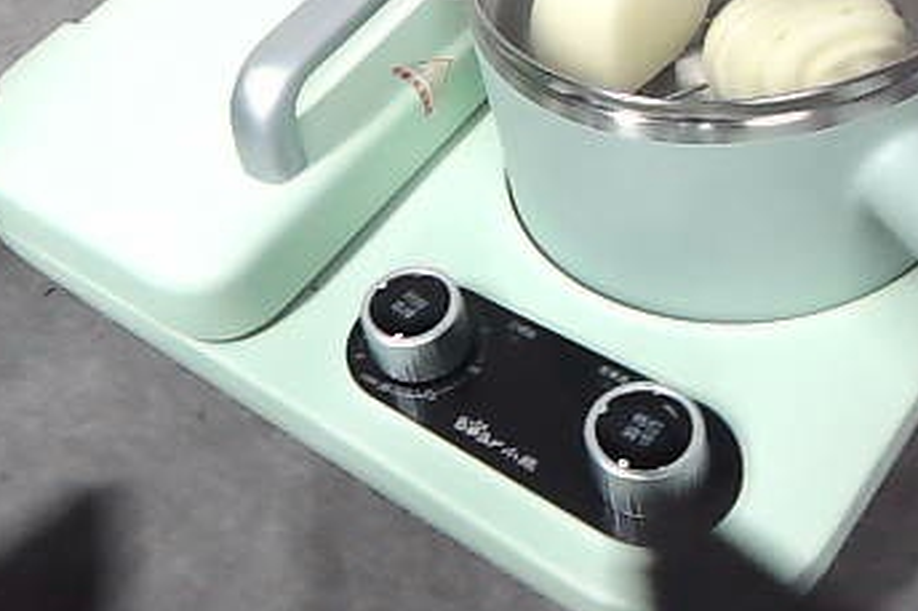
Prompt: which direction should the robot hand go, and how much, to face the smooth bun at (612, 4) straight on
I need it in inches.
Response: 3.0 inches right and 0.0 inches up should do it.

Prompt: I'm aiming for the small steamer at (748, 190): left or right from here?
Response: The answer is right.

Prompt: Can you tell me the distance from the gripper's fingers to the ridged bun at (804, 33)? I need it in inches.
Response: The ridged bun at (804, 33) is 10.9 inches away.

Prompt: How much farther forward along the gripper's axis is the small steamer at (748, 190) than the fingertips? I need it in inches.
Response: 8.0 inches from the fingertips.

